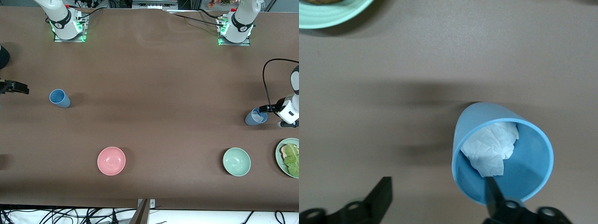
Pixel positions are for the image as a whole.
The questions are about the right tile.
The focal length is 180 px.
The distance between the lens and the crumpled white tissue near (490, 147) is 7.5 in.
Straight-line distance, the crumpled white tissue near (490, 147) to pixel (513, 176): 1.4 in.
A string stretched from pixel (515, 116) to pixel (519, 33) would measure 4.8 in.
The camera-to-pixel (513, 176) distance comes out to 7.0 in.
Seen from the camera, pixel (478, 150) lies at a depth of 7.5 in.
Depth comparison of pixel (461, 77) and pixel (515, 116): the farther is pixel (461, 77).
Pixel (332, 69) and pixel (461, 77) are 6.2 in apart.
